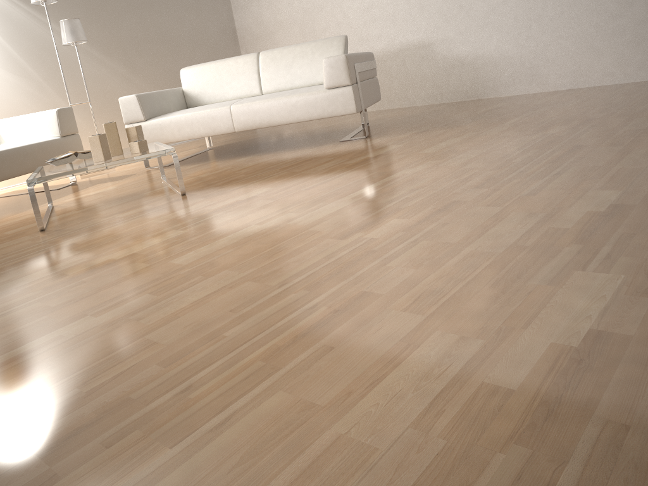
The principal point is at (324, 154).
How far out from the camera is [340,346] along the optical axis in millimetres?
1020

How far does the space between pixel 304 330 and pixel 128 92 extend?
509 centimetres

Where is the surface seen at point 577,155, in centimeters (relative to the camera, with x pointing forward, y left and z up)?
(214, -98, -1)

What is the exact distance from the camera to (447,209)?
1752 mm

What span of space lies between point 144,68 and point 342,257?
491cm

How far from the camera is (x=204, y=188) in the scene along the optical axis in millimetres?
2955

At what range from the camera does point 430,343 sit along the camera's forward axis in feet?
3.19

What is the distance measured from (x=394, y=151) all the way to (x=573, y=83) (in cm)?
216

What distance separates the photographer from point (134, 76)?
5.76 meters

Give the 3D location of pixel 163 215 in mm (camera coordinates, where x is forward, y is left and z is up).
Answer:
(2468, 715, -272)

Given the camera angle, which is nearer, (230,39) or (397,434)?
(397,434)

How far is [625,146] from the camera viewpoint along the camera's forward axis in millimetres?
2153

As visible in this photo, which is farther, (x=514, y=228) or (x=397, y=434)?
(x=514, y=228)

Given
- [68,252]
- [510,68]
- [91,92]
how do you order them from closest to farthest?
[68,252]
[510,68]
[91,92]

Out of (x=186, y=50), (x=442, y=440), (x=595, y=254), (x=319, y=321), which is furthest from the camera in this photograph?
(x=186, y=50)

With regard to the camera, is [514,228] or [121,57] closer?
[514,228]

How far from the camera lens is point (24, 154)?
3.64 metres

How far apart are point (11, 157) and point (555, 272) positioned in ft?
11.3

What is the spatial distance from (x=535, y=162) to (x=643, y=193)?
2.04ft

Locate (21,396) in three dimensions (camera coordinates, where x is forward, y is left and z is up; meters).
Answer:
(1.06, 0.58, -0.46)

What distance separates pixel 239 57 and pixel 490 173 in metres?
2.84

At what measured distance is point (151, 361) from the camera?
110 centimetres

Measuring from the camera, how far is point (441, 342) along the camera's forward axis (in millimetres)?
970
